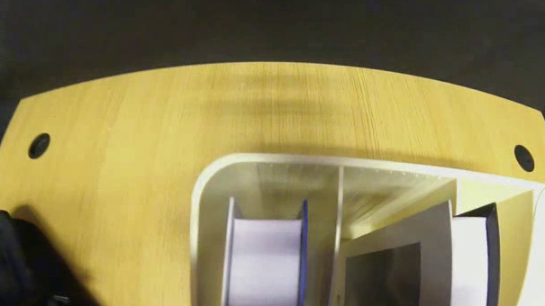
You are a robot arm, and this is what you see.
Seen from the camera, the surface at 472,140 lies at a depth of 374mm.
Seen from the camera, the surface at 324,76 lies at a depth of 428mm.
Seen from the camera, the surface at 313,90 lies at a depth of 416mm.
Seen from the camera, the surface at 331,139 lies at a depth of 375mm.
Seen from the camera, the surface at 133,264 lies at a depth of 309mm.
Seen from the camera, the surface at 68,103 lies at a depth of 452mm.
